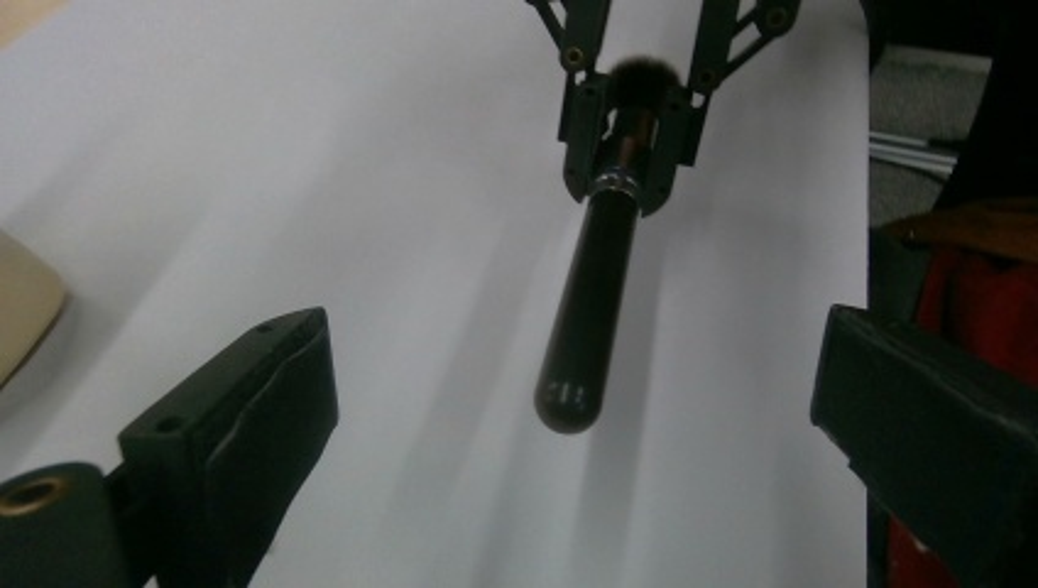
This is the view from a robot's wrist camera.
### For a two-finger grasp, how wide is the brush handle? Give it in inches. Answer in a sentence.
Edge to edge, the brush handle spans 0.6 inches.

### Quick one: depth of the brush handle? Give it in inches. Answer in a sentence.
The image puts the brush handle at a depth of 4.8 inches.

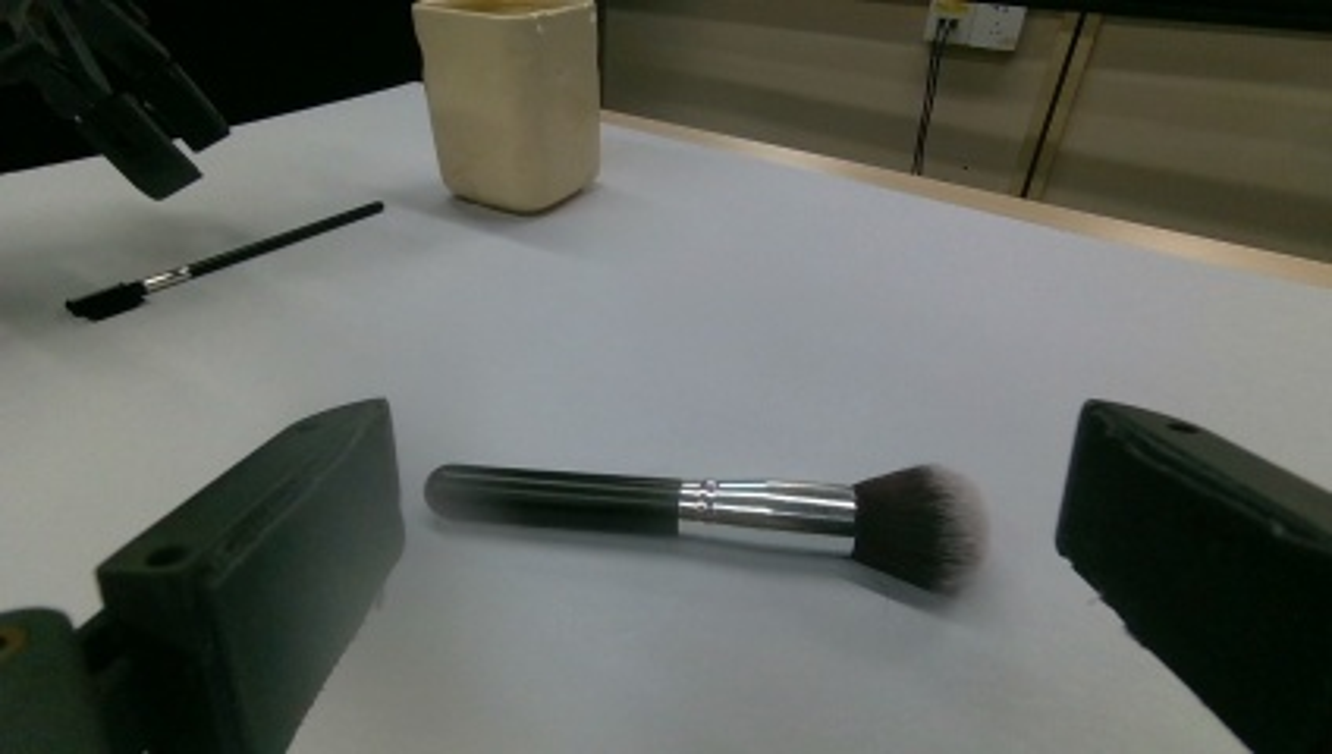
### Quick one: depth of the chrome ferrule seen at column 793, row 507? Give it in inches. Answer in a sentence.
The image puts the chrome ferrule seen at column 793, row 507 at a depth of 7.8 inches.

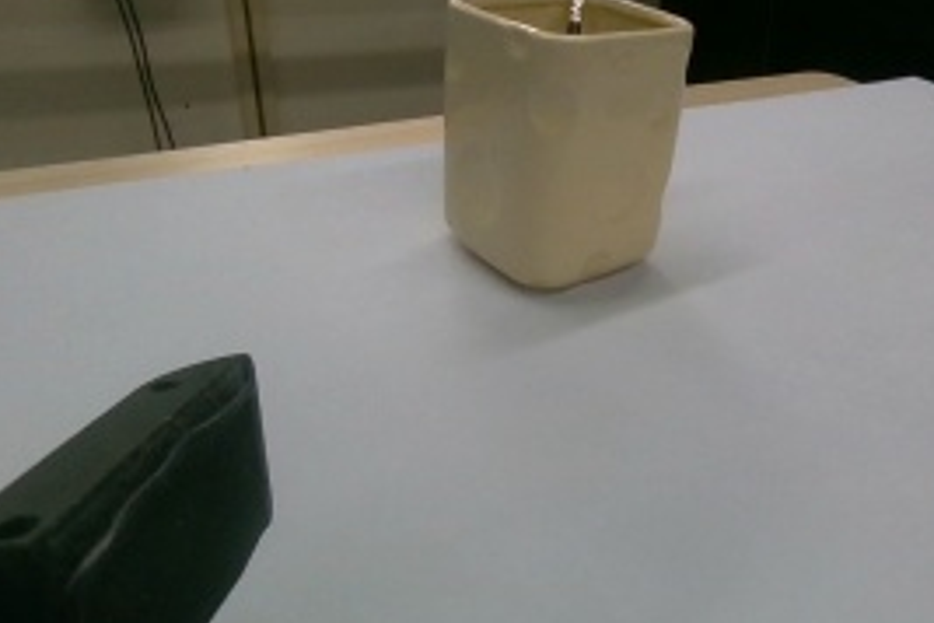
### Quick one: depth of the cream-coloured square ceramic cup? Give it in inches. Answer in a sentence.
The image puts the cream-coloured square ceramic cup at a depth of 10.9 inches.

